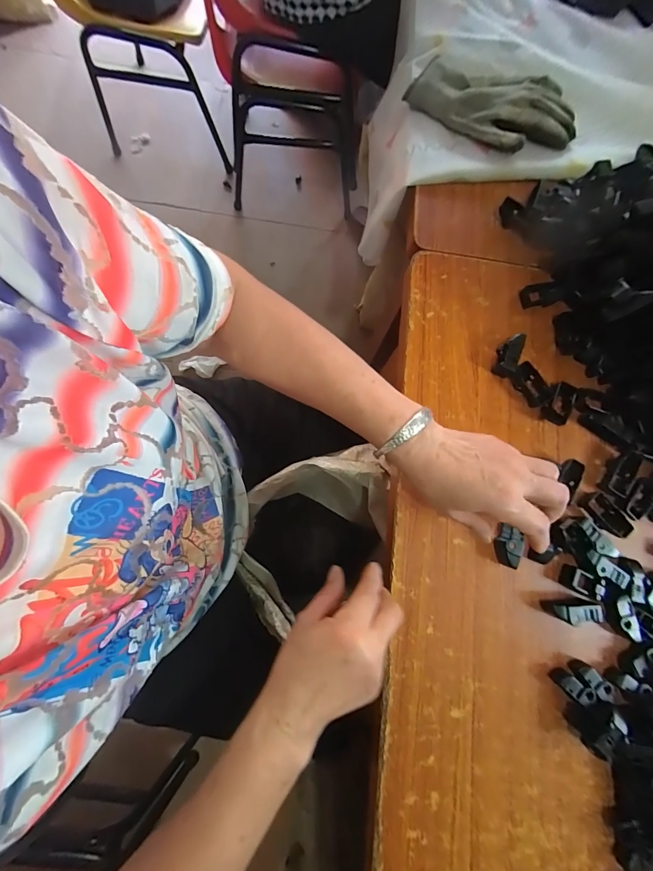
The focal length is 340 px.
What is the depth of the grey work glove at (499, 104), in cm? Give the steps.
Opposite edges: (404, 92), (575, 125)
Real span ≈ 22.3 cm
Span in pixels = √((575 - 404)² + (125 - 92)²) = 174 px
Distance from the camera = focal length · real span / span in pixels = 340 · 22.3 / 174 = 43.6 cm
